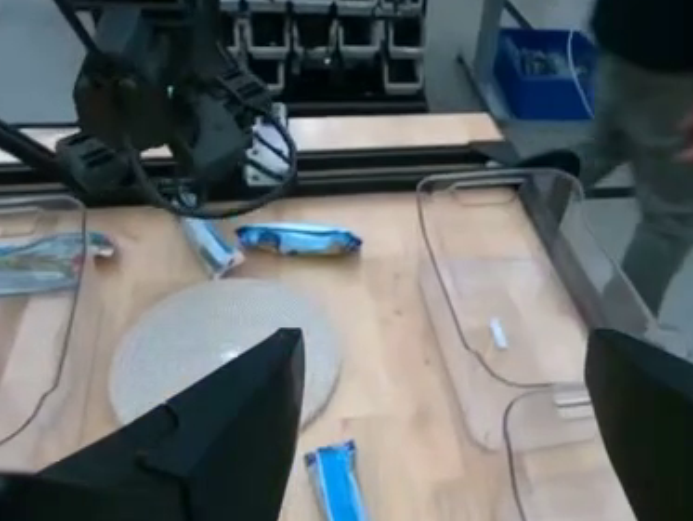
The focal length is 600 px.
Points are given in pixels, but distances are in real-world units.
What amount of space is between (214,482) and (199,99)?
43.4 cm

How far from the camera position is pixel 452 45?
3100mm

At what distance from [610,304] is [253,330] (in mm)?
349

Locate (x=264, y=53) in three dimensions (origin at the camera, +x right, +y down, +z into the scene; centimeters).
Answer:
(-30.2, -77.6, 224.8)

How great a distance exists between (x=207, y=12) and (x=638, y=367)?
58.0cm

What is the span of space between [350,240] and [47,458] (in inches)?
13.09

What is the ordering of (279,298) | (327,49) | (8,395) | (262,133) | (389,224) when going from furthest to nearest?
1. (327,49)
2. (262,133)
3. (389,224)
4. (279,298)
5. (8,395)

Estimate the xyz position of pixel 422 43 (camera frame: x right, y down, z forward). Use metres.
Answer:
(0.307, -0.864, 2.353)

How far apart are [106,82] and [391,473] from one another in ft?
1.119

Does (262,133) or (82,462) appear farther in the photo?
(262,133)

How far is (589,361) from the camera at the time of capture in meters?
0.103

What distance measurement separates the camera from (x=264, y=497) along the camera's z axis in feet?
0.272

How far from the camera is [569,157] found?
73.4 centimetres

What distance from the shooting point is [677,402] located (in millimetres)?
75

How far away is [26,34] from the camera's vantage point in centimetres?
304.5

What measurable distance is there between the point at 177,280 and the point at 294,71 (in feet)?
6.135

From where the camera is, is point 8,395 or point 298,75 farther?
point 298,75

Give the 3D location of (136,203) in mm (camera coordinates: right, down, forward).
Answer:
(-241, -66, 707)

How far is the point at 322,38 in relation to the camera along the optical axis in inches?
90.67

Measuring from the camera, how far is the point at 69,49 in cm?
291.8

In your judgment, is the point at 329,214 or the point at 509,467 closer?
the point at 509,467

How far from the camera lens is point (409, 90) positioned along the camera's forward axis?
7.994 ft

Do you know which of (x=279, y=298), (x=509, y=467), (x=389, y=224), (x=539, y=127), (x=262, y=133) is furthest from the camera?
(x=539, y=127)
